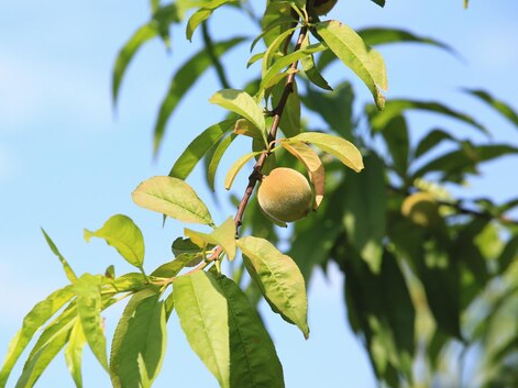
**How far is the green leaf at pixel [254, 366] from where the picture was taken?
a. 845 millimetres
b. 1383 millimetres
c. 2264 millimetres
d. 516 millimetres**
a. 845 millimetres

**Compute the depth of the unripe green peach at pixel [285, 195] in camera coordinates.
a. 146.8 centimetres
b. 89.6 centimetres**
b. 89.6 centimetres

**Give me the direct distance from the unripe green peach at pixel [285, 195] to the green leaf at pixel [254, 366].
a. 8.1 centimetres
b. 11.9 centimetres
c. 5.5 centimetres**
b. 11.9 centimetres

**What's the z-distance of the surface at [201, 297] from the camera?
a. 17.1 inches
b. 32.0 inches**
b. 32.0 inches

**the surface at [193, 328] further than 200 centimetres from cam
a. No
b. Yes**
a. No

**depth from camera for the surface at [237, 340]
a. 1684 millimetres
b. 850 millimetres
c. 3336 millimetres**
b. 850 millimetres

